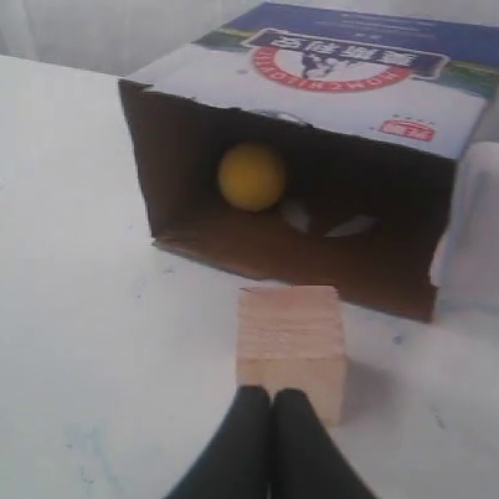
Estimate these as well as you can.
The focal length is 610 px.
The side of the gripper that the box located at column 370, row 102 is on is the right.
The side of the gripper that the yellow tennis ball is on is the left.
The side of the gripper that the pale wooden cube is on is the right.
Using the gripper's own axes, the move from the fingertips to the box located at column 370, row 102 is 70 millimetres right, 36 millimetres up and 321 millimetres forward.
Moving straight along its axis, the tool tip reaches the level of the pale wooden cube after 209 millimetres.
